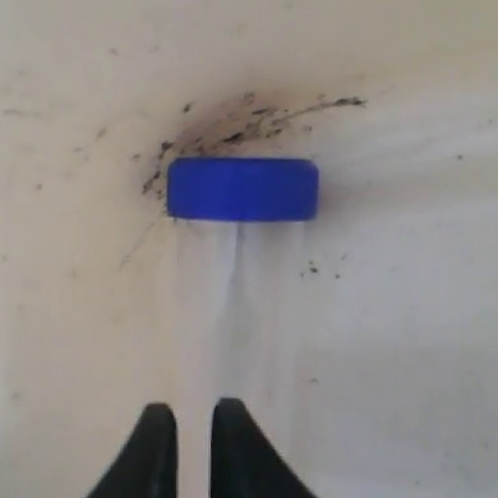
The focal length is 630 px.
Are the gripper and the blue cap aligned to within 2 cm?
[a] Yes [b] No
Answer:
b
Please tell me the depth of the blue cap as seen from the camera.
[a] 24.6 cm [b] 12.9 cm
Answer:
b
